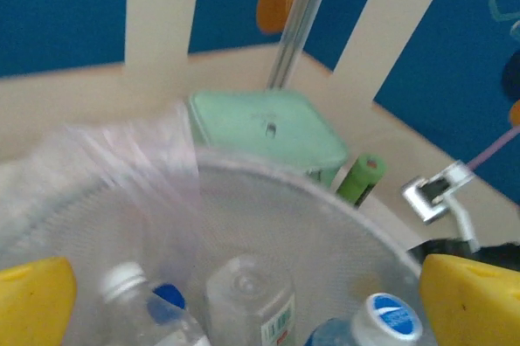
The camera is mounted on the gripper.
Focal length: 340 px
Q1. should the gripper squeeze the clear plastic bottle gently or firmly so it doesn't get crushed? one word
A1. Gently

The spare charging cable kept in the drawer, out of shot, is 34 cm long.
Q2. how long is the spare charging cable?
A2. The spare charging cable is 34 cm long.

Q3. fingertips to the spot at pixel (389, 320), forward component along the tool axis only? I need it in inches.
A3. About 2.2 inches.

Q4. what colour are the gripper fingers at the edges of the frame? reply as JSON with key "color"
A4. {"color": "yellow"}

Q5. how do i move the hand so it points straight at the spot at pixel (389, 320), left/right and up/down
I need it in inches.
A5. 3.1 inches to the right and 3.6 inches down.

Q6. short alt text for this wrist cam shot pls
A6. Plastic bottles in a mesh basket

